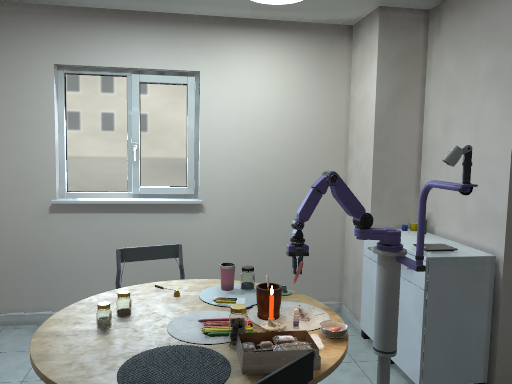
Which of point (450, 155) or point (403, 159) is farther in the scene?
point (403, 159)

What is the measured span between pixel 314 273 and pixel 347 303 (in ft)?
1.27

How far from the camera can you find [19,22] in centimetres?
342.6

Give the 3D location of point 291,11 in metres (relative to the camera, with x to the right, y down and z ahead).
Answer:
(0.279, -1.420, 3.497)

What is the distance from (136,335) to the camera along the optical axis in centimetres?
167.4

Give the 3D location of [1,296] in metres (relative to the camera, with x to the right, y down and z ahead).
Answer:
(-2.057, 0.845, 3.592)

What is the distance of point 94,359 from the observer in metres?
1.48

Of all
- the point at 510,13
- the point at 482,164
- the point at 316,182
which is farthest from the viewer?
the point at 482,164

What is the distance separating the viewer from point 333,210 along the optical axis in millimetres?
3970

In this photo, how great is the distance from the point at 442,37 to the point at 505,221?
4.727ft

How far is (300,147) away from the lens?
386.8 cm

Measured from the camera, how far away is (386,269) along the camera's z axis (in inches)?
84.73

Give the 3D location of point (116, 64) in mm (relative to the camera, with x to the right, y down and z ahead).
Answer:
(-1119, -1023, 3566)

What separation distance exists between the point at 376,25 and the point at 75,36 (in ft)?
7.67

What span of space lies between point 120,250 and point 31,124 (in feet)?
5.41

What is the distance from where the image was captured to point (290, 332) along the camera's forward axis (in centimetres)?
157.0

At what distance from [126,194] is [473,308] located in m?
2.72

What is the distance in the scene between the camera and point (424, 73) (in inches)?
134.87

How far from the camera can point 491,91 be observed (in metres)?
2.70

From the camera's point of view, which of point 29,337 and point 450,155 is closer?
point 450,155

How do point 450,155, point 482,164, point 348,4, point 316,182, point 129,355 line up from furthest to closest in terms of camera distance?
point 348,4, point 482,164, point 316,182, point 450,155, point 129,355

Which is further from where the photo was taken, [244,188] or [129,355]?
[244,188]

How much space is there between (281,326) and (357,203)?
735 mm
